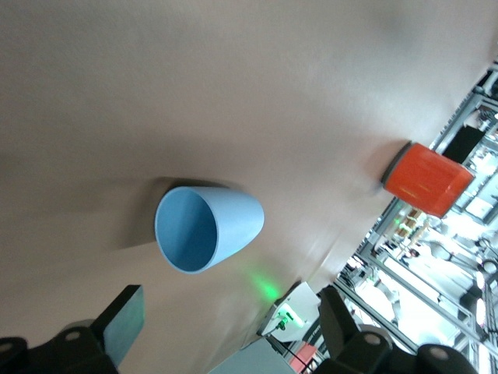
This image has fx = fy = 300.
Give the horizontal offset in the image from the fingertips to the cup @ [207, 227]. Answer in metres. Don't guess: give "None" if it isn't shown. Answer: 0.039 m left
